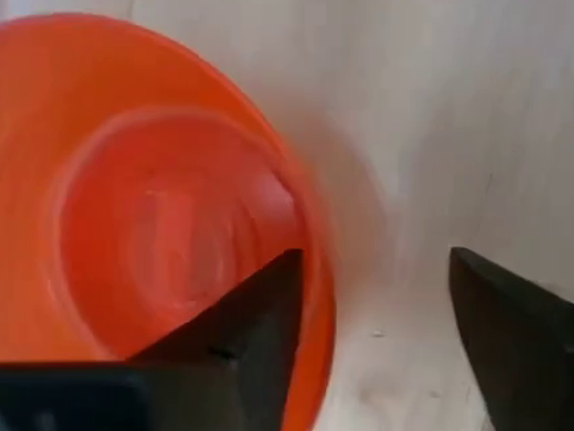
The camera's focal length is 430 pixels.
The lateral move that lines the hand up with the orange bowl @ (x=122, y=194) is 82 millimetres to the left.
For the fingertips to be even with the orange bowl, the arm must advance 34 millimetres.
